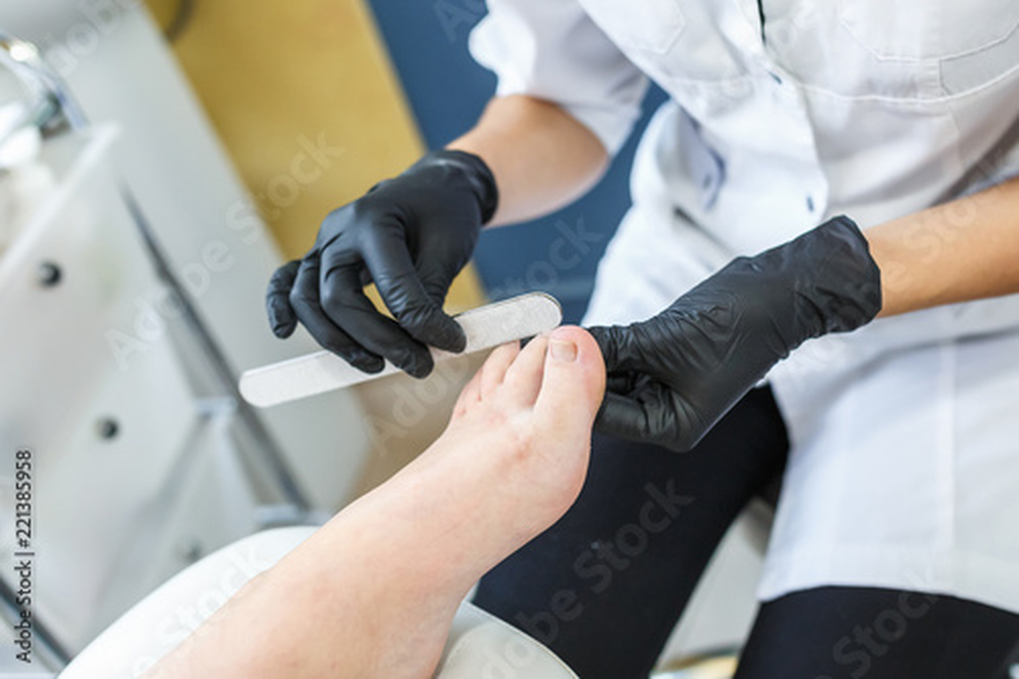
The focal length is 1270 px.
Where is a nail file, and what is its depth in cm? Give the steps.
Position in the image: (343, 374)
Edges: (241, 394), (559, 308)
Apparent size = √((559 - 241)² + (394 - 308)²) = 329 px
Actual size ≈ 17.1 cm
Distance from the camera = focal length · actual size / apparent size = 1270 · 17.1 / 329 = 66.0 cm
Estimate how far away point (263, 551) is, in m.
0.66
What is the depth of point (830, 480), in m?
0.70
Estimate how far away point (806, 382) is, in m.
0.74
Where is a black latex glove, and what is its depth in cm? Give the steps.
Position in the image: (732, 335)
Edges: (596, 423), (867, 247)
Apparent size = √((867 - 596)² + (423 - 247)²) = 323 px
Actual size ≈ 16.3 cm
Distance from the camera = focal length · actual size / apparent size = 1270 · 16.3 / 323 = 64.1 cm
